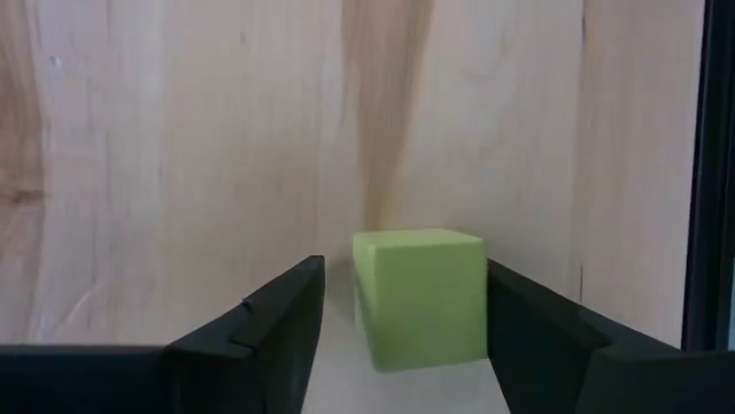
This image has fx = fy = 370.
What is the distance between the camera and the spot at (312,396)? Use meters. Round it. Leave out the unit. 0.11
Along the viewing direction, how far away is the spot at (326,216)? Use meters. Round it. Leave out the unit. 0.11
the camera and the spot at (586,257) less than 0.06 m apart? no
